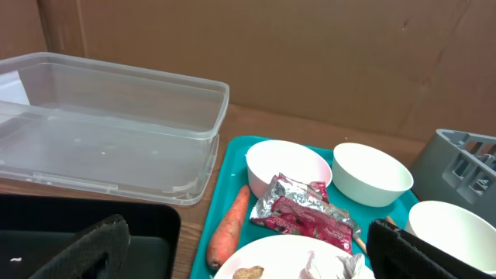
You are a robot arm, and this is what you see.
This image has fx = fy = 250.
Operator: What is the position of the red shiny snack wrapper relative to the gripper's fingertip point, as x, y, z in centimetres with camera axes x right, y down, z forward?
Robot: (4.9, 4.1, 17.5)
